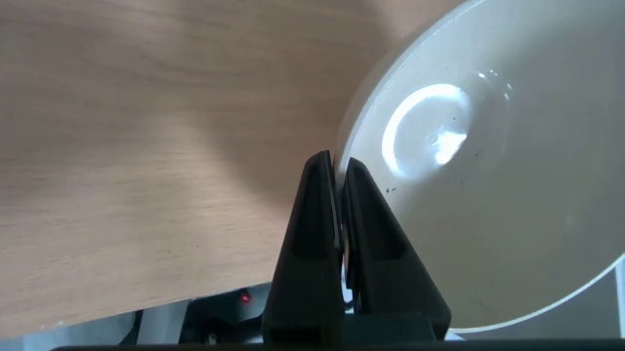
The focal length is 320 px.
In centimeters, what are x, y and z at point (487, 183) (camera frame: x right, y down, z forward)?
(9.5, 0.2, 17.2)

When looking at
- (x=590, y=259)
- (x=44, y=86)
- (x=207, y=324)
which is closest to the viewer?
(x=44, y=86)

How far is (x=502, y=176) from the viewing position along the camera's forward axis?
17.0 centimetres

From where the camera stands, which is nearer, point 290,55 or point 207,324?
point 290,55

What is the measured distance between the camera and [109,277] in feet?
0.414

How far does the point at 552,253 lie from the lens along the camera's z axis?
0.157 metres

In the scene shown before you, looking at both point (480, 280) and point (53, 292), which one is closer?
point (53, 292)

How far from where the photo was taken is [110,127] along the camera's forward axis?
126 millimetres

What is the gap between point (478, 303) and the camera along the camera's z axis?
0.496 ft

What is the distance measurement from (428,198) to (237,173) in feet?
0.332

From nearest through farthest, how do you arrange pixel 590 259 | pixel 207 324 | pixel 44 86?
pixel 44 86 → pixel 590 259 → pixel 207 324

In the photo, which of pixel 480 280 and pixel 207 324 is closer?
pixel 480 280

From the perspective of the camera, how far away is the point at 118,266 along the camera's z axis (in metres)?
0.128

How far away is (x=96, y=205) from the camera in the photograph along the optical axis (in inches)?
4.88

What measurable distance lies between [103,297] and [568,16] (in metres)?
0.218

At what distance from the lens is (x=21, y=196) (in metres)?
0.113

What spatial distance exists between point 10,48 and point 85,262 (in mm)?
82

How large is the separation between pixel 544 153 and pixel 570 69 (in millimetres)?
42

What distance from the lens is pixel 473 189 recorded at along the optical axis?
0.566 feet

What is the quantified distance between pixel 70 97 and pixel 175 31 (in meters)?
0.050

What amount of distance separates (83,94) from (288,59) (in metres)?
0.092

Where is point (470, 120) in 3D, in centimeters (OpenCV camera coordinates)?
(8.1, -3.0, 16.3)

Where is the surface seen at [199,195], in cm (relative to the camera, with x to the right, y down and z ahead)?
(-5.1, 0.7, 14.3)
